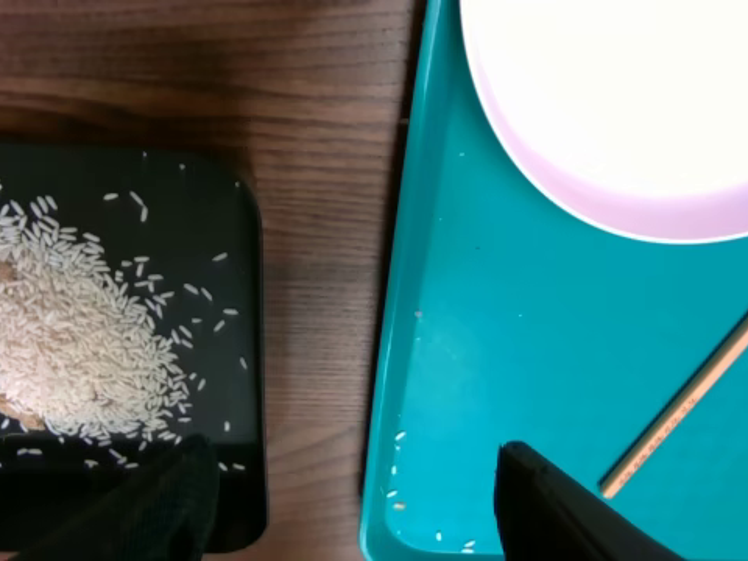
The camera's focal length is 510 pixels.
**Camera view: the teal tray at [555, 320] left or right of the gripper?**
right

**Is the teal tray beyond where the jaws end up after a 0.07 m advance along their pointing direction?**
yes

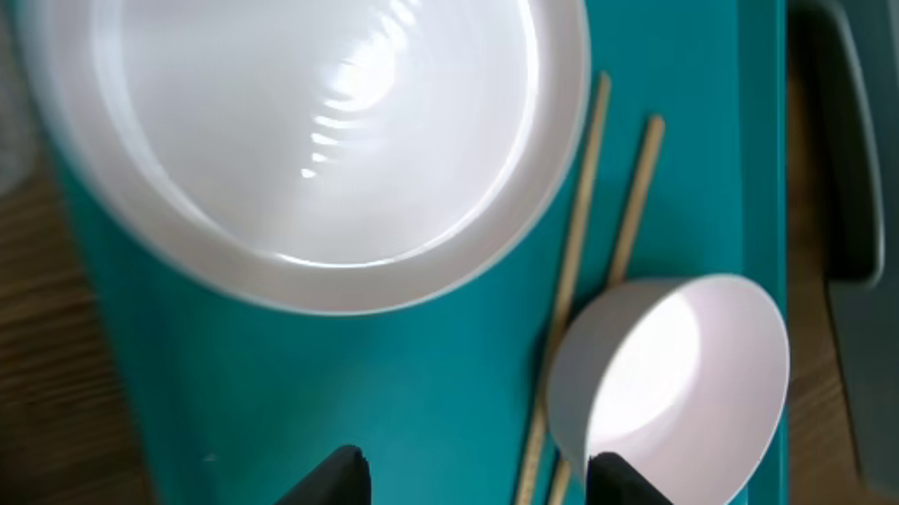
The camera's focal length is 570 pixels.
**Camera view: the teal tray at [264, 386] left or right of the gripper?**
left

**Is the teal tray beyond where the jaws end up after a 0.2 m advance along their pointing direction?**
no

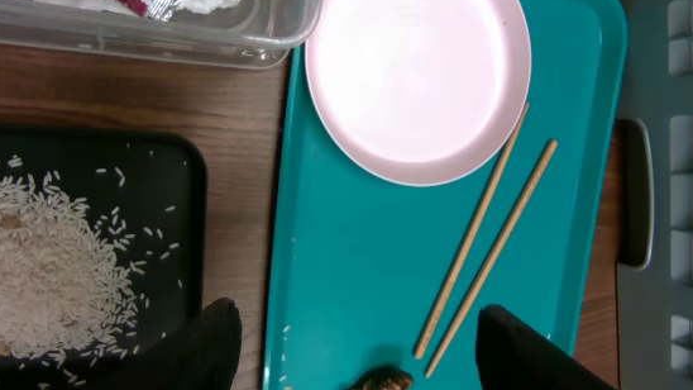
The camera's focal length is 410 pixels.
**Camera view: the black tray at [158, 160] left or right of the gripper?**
left

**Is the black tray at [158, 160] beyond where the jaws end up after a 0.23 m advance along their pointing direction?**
no

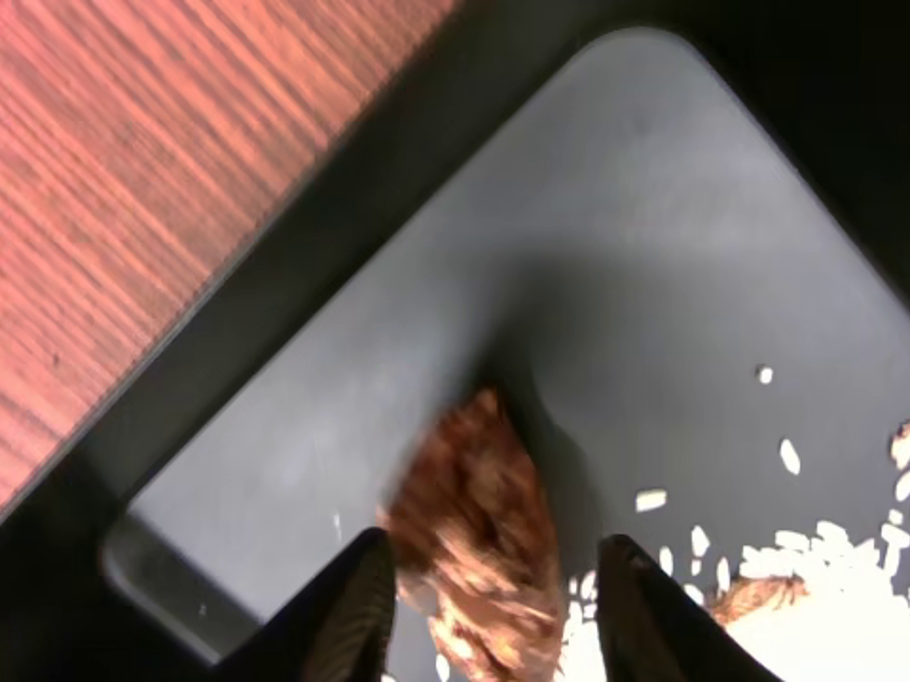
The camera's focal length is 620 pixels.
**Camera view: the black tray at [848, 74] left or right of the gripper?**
right

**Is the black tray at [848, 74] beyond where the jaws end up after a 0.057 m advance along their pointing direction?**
no

